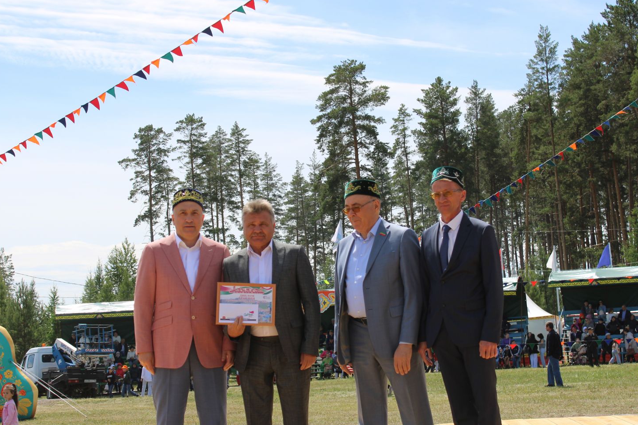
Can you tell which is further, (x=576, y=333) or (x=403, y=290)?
(x=576, y=333)

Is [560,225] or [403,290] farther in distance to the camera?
[560,225]

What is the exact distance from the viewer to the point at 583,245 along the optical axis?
48335 millimetres

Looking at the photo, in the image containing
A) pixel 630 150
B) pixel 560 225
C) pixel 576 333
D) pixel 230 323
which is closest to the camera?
pixel 230 323

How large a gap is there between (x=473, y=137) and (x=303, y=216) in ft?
50.8

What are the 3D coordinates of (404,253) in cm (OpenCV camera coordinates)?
(50, 24, 422)

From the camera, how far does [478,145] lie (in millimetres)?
50502

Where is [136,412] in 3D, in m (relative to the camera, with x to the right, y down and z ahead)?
(-3.76, 4.12, 14.68)

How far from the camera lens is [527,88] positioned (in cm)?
4742

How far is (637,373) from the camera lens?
16484mm

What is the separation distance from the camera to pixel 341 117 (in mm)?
37237

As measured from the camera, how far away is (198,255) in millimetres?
4377

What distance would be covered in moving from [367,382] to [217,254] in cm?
120

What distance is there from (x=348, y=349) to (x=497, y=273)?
3.23 feet

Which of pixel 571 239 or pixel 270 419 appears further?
pixel 571 239

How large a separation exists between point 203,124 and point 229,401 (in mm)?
30494

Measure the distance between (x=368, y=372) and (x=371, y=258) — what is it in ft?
2.20

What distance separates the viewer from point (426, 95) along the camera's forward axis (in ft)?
149

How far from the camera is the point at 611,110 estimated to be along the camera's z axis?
37460mm

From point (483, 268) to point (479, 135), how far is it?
4935 cm

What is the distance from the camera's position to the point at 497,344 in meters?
3.97

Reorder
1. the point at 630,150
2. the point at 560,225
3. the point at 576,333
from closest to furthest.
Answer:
the point at 576,333
the point at 630,150
the point at 560,225

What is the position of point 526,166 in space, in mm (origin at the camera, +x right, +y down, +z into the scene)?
(13315, -2965, 46391)
